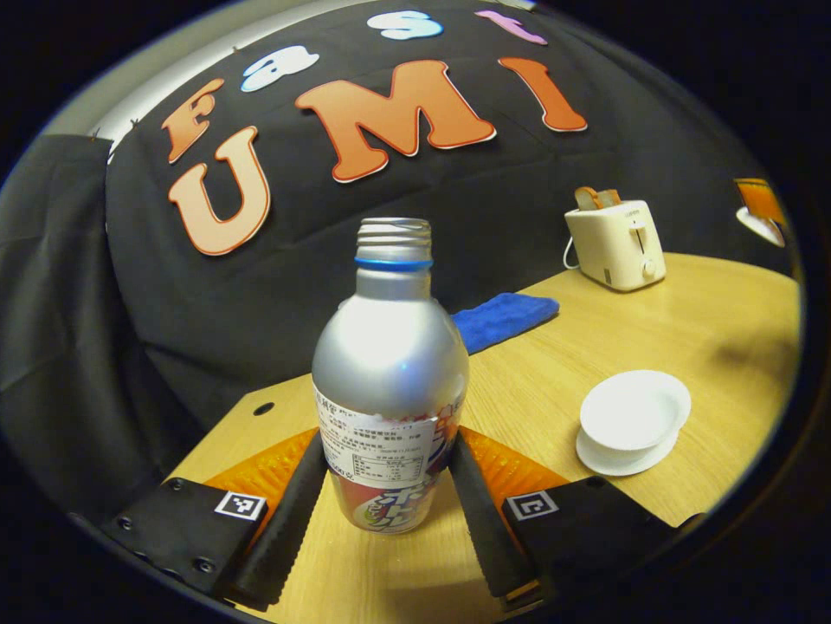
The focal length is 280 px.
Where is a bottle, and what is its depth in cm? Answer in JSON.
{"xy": [391, 360], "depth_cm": 8.2}
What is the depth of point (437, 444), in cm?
9.3
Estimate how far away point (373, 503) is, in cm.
10.2
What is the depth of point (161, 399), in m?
0.519
